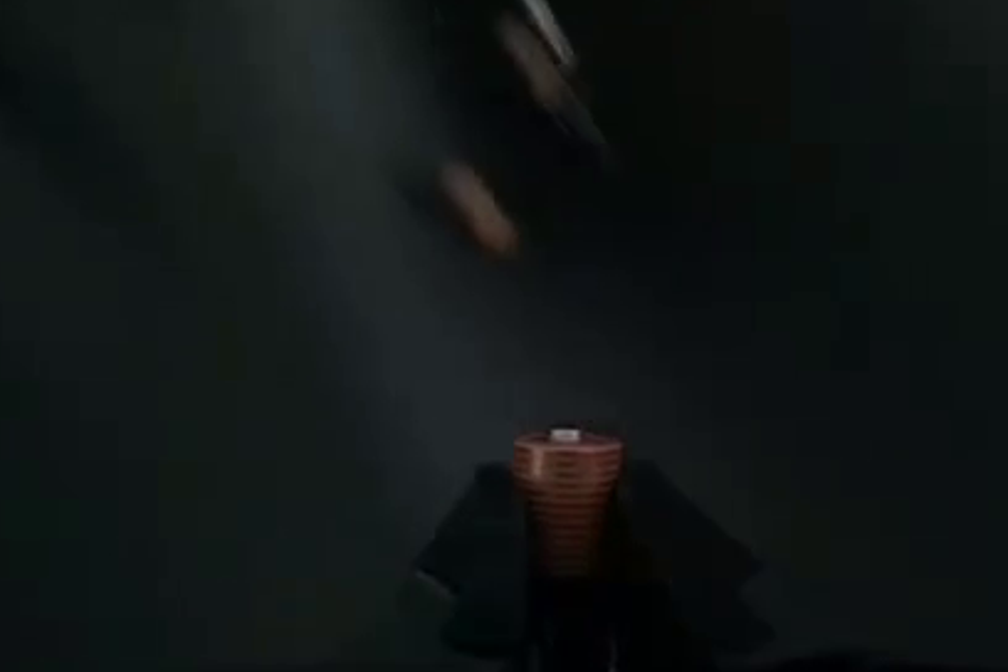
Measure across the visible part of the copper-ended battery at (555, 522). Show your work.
Real span ≈ 1.7 cm
Endpoints: (547, 573), (572, 432)
Span in the image = √((572 - 547)² + (573 - 432)²) = 143 px
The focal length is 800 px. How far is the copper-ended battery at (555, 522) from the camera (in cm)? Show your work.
Depth = focal length · real span / span in the image = 800 · 1.7 / 143 = 9.5 cm
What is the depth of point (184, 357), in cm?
31.7
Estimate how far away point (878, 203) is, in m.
0.269
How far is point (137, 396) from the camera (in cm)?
31.6
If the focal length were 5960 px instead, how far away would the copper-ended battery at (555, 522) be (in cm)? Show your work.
Depth = focal length · real span / span in the image = 5960 · 1.7 / 143 = 70.9 cm
